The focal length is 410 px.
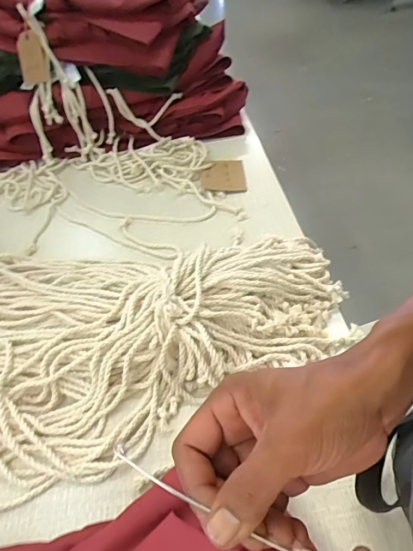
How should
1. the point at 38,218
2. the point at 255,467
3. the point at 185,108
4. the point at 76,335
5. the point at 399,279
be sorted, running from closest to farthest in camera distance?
the point at 255,467 → the point at 76,335 → the point at 38,218 → the point at 185,108 → the point at 399,279

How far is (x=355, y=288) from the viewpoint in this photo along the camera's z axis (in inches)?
74.72

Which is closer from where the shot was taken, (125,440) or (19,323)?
(125,440)

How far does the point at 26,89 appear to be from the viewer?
2.876ft

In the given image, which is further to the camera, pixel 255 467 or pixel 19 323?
pixel 19 323

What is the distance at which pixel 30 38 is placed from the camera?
820mm

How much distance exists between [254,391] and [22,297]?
0.489 m

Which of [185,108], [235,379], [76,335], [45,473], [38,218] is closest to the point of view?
[235,379]

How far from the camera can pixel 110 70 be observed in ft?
2.784

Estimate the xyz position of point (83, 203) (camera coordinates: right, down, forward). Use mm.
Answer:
(-248, -145, 817)

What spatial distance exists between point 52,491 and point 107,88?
0.773 metres

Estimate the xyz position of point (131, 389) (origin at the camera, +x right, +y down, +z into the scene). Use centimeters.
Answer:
(-9.6, 14.6, 52.1)

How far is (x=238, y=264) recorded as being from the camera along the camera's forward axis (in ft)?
1.876

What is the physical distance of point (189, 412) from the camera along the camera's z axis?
507mm

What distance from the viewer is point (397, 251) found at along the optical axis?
6.342ft

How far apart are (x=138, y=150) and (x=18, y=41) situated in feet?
1.024

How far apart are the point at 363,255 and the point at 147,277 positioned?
1591mm

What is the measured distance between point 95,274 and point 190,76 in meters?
0.546

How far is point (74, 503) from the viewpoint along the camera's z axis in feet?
1.474

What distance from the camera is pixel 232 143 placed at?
3.046 feet

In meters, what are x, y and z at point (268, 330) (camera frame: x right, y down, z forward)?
(0.079, 0.070, 0.519)

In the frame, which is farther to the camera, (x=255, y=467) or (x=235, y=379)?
(x=235, y=379)

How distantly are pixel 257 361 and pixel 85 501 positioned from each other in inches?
9.80
